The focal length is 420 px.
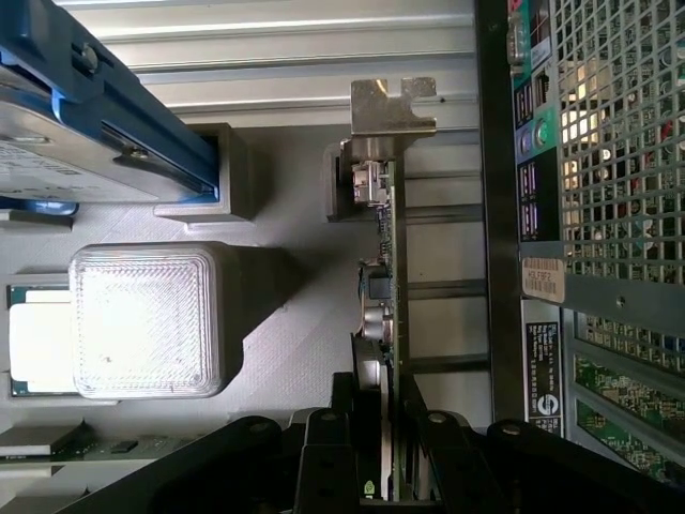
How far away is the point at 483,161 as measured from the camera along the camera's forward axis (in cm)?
20.7

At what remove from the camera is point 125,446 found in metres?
0.201

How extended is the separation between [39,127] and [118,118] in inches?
0.67

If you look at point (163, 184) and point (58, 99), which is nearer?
point (58, 99)

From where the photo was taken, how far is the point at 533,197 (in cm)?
18.9

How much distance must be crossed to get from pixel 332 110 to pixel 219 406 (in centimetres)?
16.4

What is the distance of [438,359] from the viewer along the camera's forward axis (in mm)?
218

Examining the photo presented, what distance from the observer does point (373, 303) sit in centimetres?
14.8

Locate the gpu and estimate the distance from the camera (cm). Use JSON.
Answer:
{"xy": [387, 300], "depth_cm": 14.3}

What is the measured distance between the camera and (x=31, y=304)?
0.196m

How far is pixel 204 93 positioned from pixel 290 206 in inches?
2.92

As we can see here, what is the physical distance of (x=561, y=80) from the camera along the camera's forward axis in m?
0.161

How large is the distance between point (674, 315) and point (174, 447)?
0.209 m

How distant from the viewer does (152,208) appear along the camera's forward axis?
214 mm

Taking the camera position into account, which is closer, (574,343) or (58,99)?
(58,99)

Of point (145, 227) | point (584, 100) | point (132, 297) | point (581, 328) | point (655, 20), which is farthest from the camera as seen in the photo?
point (145, 227)

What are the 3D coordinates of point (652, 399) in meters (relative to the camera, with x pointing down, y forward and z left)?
(0.066, 0.199, -0.148)

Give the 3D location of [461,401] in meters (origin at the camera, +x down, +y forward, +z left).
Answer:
(0.072, 0.218, -0.062)
